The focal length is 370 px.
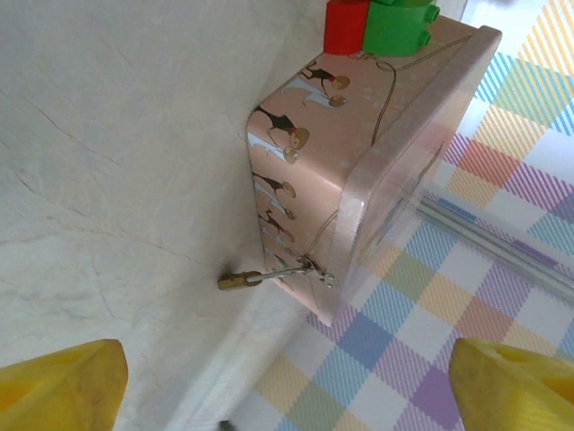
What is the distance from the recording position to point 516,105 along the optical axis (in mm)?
548

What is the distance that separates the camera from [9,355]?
166mm

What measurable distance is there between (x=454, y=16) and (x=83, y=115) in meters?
0.473

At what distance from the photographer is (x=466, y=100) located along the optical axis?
27.6 centimetres

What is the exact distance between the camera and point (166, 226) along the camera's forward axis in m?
0.209

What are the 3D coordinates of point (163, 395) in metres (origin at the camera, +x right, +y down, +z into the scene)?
(-0.120, 0.174, 0.352)

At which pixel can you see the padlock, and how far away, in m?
(239, 281), 0.296 m

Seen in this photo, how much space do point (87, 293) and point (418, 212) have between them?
2.671ft

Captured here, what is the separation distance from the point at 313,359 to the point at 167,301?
0.591 meters

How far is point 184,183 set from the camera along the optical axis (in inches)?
7.94

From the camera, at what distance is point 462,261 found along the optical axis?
32.90 inches

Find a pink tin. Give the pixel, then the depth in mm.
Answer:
(361, 149), 196 mm

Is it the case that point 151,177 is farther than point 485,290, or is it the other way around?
point 485,290

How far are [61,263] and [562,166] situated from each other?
0.683 m

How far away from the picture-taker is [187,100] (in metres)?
0.170

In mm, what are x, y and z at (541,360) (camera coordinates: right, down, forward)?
(52, 30, 75)

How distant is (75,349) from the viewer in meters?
0.080

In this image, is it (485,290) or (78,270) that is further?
(485,290)

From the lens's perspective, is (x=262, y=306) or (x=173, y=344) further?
(x=262, y=306)
